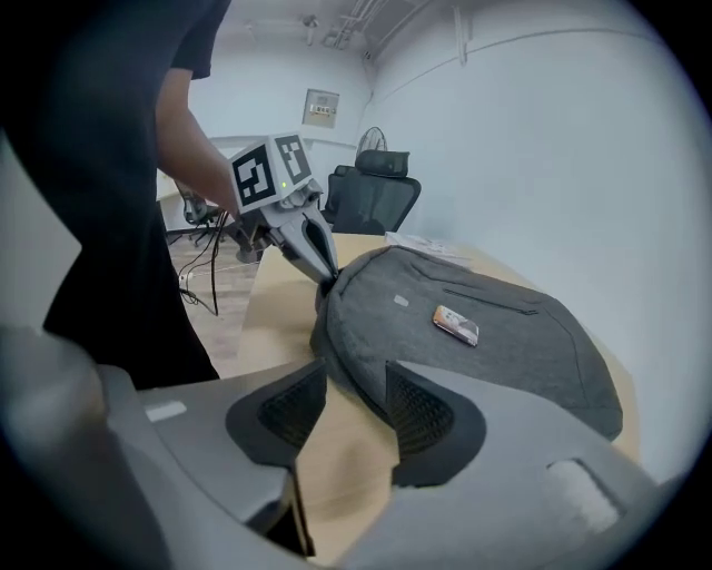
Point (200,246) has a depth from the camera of 1.63 meters.
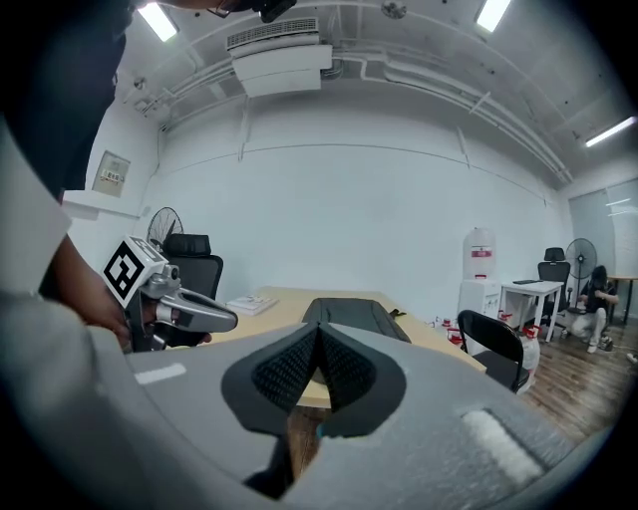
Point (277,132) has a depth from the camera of 1.33 meters.
